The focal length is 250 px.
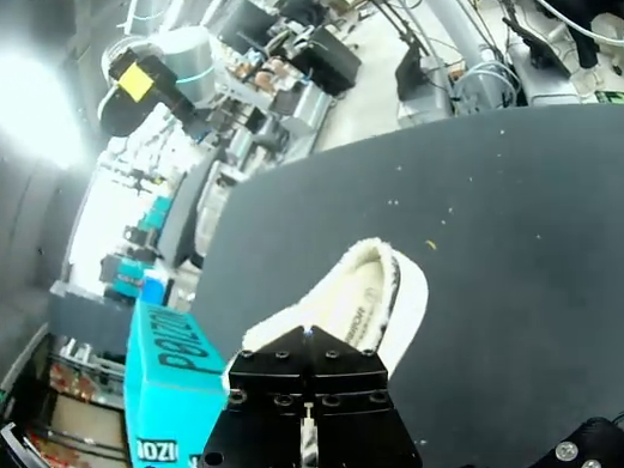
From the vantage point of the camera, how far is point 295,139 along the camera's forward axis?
214.6 cm

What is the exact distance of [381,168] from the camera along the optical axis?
0.960ft

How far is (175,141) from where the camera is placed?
12.090ft

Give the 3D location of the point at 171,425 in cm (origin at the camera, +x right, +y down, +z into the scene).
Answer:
(-18.8, 25.8, 22.9)

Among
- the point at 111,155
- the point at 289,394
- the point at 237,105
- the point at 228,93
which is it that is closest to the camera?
the point at 289,394

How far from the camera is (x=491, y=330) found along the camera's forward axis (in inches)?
5.57

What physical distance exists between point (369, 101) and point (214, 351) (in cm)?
186.1

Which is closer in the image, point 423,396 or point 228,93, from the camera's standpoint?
point 423,396

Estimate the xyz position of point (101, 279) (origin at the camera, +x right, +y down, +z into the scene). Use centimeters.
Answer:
(-156.0, 32.8, 137.7)

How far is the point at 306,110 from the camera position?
187.7 cm

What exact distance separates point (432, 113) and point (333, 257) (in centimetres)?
85.6

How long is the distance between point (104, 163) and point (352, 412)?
1.62 metres

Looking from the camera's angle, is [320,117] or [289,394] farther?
[320,117]

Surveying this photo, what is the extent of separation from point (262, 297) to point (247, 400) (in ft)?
1.06

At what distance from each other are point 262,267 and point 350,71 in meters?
2.17

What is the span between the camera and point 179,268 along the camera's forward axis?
4.007ft

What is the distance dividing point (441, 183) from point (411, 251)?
0.243ft

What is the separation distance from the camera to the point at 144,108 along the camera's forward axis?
240mm

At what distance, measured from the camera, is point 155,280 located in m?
1.25

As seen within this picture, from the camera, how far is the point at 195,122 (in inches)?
9.72

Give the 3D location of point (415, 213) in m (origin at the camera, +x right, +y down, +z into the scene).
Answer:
(0.101, -0.020, 0.235)

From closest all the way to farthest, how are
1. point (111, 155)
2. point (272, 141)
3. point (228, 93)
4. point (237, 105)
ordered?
point (111, 155) < point (228, 93) < point (272, 141) < point (237, 105)

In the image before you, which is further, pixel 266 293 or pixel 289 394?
pixel 266 293
